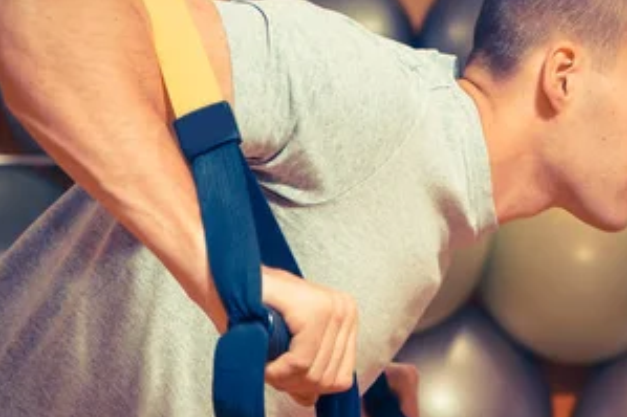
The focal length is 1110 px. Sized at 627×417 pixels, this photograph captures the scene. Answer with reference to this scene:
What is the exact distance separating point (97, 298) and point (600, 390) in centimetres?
192

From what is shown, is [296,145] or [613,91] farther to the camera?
[613,91]

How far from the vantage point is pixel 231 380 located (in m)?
0.66

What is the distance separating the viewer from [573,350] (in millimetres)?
2559

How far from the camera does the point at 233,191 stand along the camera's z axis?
69 cm

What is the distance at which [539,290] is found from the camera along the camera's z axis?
8.24 ft

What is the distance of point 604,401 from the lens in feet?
8.43

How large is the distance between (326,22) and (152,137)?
0.70 feet

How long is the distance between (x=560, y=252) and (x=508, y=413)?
0.39 meters

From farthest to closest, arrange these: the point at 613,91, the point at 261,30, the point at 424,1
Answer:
the point at 424,1 → the point at 613,91 → the point at 261,30

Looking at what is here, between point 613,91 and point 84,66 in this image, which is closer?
point 84,66

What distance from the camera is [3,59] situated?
0.76 m

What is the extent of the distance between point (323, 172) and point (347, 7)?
1.92 meters

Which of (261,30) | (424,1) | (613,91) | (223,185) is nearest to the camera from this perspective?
(223,185)

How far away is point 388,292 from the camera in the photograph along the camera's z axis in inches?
39.2

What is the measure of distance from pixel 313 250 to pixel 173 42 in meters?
0.26

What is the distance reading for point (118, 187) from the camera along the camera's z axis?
71cm

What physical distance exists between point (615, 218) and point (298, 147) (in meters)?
0.42

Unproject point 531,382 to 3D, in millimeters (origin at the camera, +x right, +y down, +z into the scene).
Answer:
(522, 416, 2622)

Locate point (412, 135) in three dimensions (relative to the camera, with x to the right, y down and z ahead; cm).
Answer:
(8, -6, 94)

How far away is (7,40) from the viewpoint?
76 centimetres

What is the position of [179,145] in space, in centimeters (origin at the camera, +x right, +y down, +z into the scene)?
(-9, -4, 74)
